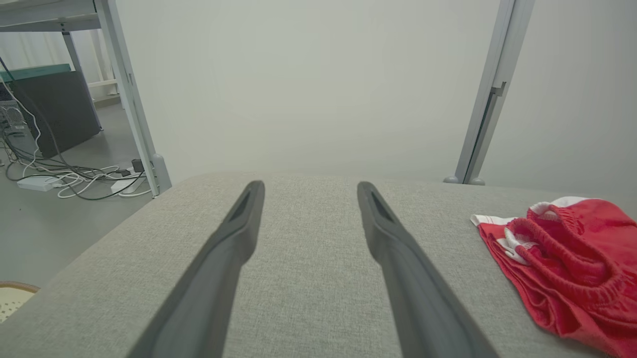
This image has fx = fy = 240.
Length of the straight line joining the spot at pixel (541, 138) and the spot at pixel (349, 285)? Measure in cm.

70.0

Does this frame include the floor?

Yes.

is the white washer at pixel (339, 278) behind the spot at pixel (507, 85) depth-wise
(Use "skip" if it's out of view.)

skip

